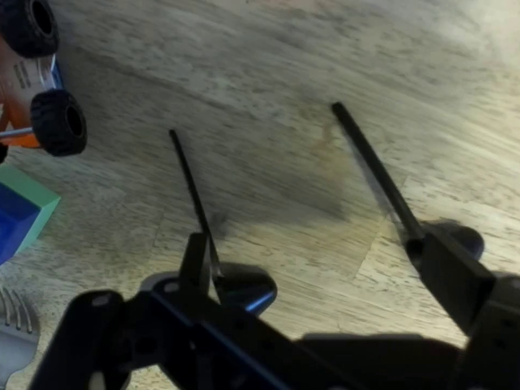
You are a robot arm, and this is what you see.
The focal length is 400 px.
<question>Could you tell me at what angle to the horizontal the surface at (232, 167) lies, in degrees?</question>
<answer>0</answer>
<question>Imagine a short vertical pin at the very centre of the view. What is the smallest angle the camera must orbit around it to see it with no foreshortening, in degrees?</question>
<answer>73</answer>
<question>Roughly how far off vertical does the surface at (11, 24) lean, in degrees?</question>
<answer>69</answer>
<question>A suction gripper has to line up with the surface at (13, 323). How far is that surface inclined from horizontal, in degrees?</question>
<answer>3</answer>
